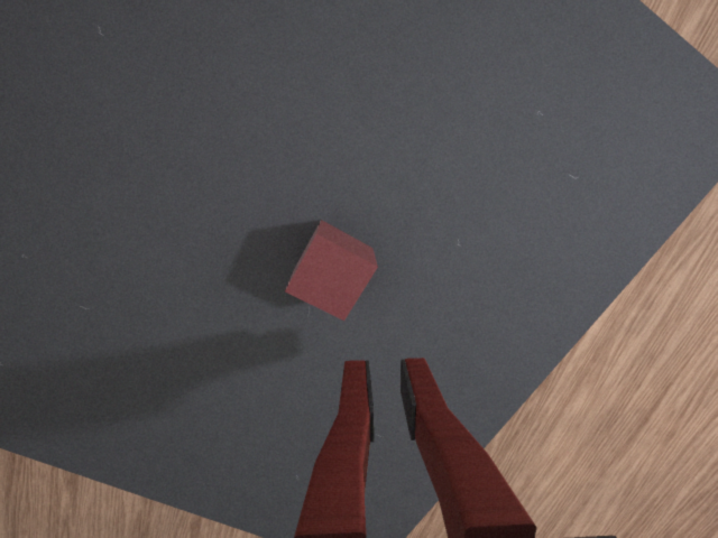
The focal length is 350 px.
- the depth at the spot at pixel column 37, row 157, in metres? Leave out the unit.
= 0.167
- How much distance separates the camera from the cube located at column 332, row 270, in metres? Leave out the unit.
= 0.158
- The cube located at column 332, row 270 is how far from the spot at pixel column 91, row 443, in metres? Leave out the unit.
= 0.207
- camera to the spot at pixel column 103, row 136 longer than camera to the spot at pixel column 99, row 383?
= No
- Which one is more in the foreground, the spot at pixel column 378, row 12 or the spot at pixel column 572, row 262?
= spot at pixel column 378, row 12
